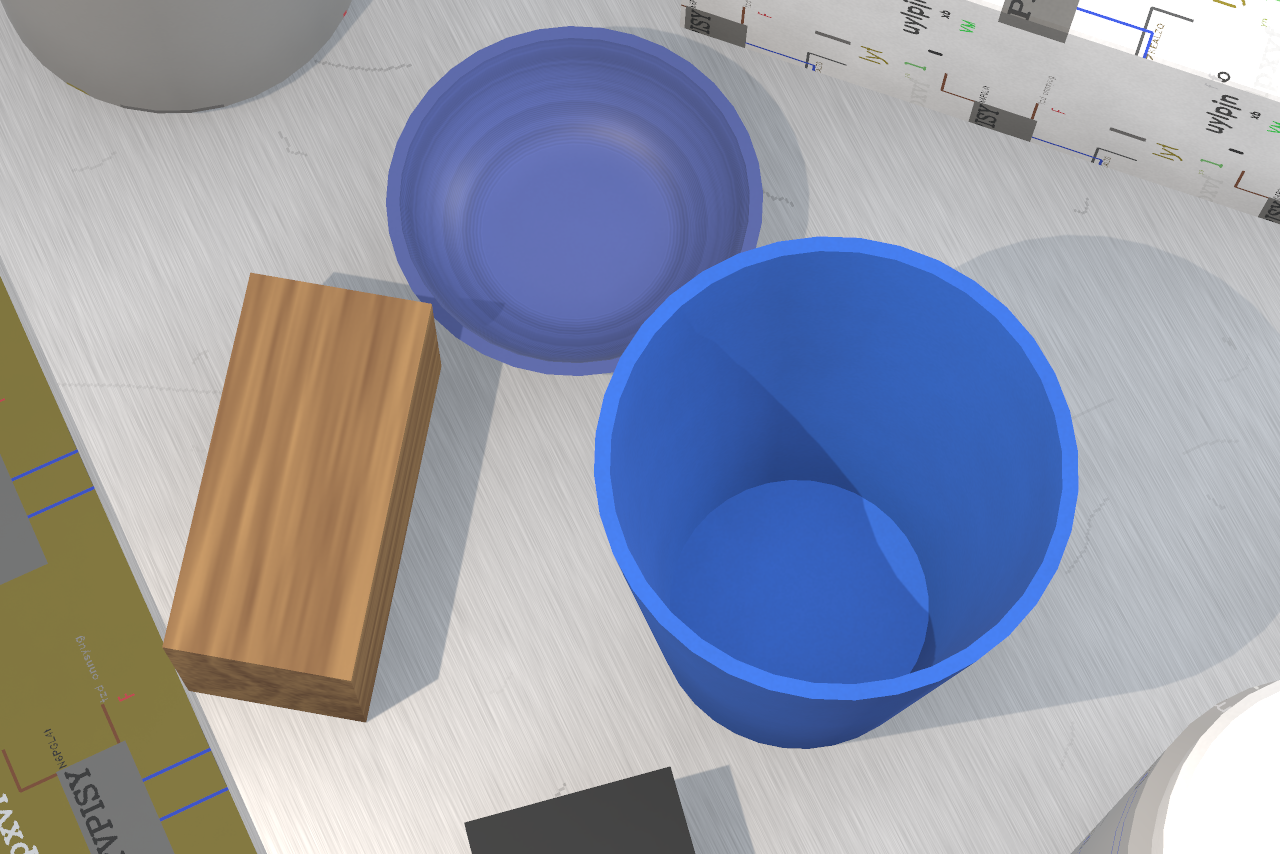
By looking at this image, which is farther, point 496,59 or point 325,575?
point 496,59

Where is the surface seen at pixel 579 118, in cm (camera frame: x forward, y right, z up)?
(67.7, -1.4, 7.1)

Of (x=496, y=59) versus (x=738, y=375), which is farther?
(x=496, y=59)

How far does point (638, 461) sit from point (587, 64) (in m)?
0.129

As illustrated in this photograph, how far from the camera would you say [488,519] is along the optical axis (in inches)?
25.73

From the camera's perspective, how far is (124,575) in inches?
59.22

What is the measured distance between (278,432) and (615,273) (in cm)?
9.5

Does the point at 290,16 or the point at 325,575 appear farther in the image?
the point at 290,16

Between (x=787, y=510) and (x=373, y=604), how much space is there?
0.098 meters

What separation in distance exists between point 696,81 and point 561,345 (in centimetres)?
6.7

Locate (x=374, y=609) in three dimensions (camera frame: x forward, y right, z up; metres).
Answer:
(0.618, -0.056, -0.039)

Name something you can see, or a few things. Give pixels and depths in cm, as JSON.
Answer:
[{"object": "block", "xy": [305, 498], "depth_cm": 61.2}, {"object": "cup", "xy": [832, 483], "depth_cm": 65.2}]

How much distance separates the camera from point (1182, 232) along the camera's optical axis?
67.7 centimetres

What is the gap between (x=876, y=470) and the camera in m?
0.637

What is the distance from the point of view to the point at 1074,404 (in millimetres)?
664

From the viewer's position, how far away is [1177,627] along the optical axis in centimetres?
64.8

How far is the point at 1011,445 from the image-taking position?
0.573 m

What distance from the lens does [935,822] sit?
634mm
